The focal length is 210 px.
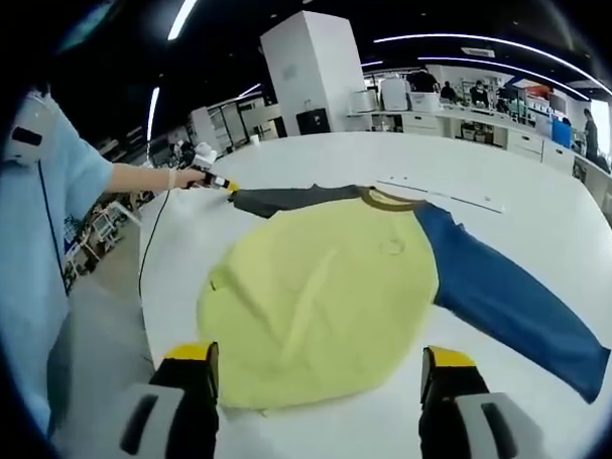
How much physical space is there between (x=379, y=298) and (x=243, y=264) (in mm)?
192

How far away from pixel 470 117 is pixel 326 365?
244.7 cm

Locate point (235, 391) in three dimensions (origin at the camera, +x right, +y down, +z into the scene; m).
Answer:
(-0.075, 0.162, 0.161)

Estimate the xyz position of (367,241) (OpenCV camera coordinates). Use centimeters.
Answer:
(9.0, 1.7, 30.2)

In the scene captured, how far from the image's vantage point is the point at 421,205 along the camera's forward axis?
33.6cm

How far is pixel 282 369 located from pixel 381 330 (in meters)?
0.106

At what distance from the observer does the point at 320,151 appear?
848mm

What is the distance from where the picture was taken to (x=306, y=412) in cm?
13.6

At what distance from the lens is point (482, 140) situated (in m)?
2.863

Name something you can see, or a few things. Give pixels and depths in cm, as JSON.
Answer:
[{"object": "shirt", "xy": [321, 292], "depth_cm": 24.6}]

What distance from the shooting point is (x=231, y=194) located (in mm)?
681

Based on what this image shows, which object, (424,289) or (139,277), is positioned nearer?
(424,289)

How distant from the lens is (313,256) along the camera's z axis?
304mm

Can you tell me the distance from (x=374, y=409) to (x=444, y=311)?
0.408 feet

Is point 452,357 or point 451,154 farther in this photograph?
point 451,154

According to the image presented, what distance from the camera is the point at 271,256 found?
0.327 m

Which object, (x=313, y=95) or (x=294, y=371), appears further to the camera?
(x=313, y=95)

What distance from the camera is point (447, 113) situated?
5.358 feet
